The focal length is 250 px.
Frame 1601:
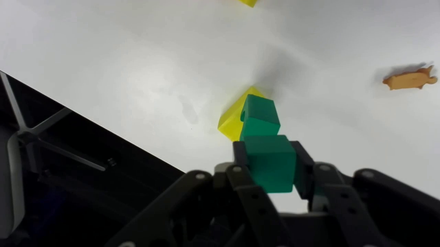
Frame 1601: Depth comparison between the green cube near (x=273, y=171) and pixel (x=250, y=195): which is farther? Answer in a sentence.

The green cube near (x=273, y=171) is further.

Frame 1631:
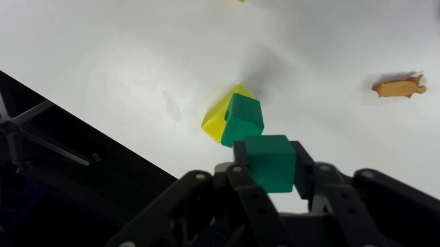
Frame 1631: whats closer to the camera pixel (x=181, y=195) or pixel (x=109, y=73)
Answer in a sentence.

That would be pixel (x=181, y=195).

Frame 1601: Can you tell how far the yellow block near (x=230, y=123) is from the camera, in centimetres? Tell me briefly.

Roughly 28.6 cm.

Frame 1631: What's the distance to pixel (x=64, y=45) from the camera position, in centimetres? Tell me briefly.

27.9 cm or so.

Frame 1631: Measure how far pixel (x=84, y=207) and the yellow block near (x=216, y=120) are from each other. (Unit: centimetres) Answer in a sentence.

I get 143.8 cm.

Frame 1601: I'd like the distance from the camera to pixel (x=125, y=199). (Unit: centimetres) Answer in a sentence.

Its depth is about 137.7 cm.

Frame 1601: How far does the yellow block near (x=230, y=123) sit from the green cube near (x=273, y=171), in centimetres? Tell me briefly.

Best guess: 14.0 cm.

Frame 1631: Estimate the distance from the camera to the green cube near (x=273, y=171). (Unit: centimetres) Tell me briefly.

Looks like 15.1 cm.

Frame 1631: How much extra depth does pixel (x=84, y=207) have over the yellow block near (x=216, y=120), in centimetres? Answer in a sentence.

That's about 112.9 cm.

